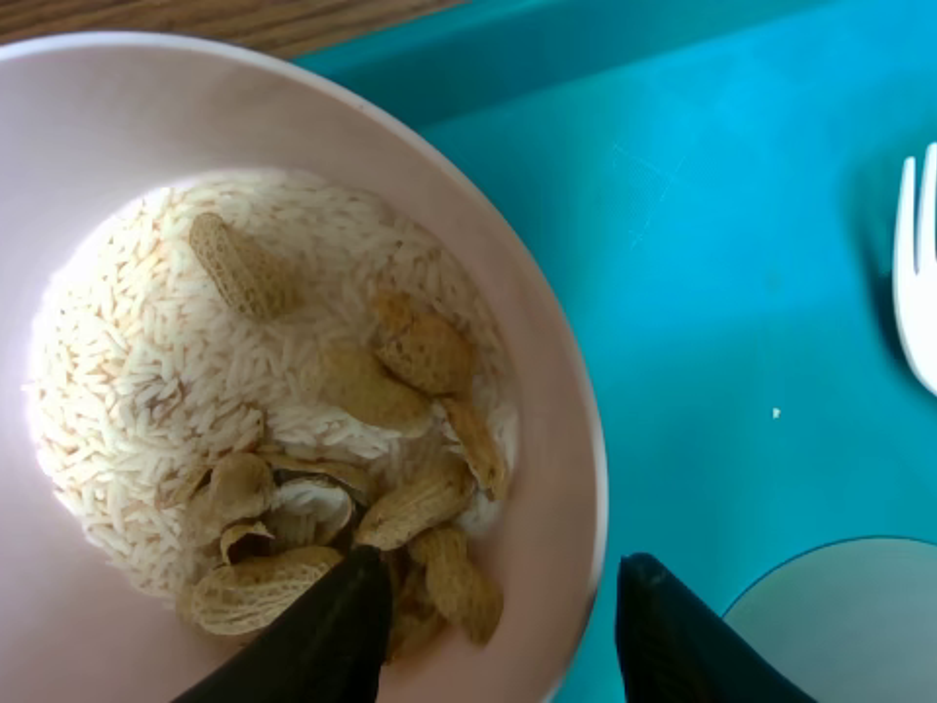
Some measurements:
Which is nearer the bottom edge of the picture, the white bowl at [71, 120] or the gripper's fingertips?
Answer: The gripper's fingertips.
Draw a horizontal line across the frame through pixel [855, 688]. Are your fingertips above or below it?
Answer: Above.
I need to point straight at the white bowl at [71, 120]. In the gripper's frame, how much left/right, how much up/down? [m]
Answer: 0.058 m to the left, then 0.063 m up.
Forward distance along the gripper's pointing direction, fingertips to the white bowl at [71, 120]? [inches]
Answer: Approx. 0.7 in.
